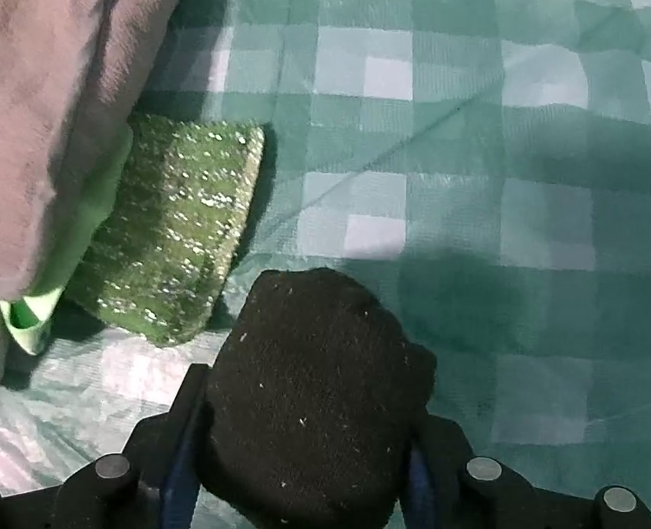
Query: Estimate depth: pixel x=350, y=436.
Result: It's about 9.1 cm away.
Query: From the camera, how far is pixel x=598, y=280?
Result: Estimated at 14.6 cm.
Query: Would pixel x=619, y=328 be farther from the viewpoint than pixel x=238, y=33?
Result: no
Query: is pixel x=154, y=116 further away than 10 cm from cam
Result: yes
Query: Taking depth into account, what's the distance between pixel x=87, y=284 and pixel x=598, y=280?
Result: That's roughly 17.3 cm.
Query: Tell me how far into the scene pixel x=87, y=284 sits, measured from the camera.
Result: Pixel x=87, y=284 sits about 13.9 cm away.
Query: What's the camera depth reading for pixel x=60, y=6?
Result: Looks like 13.0 cm.
